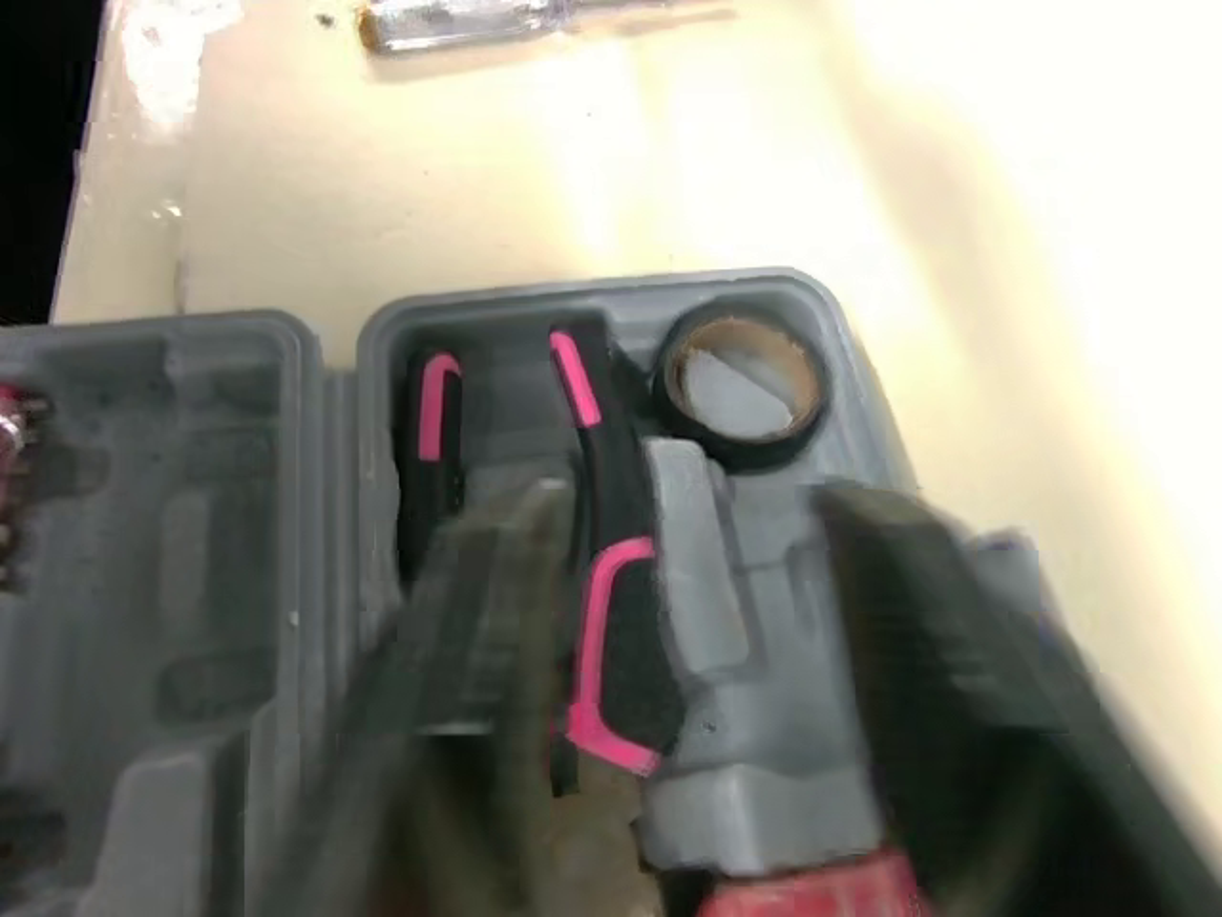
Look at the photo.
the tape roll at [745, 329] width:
0.043 m
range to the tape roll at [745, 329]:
0.189 m
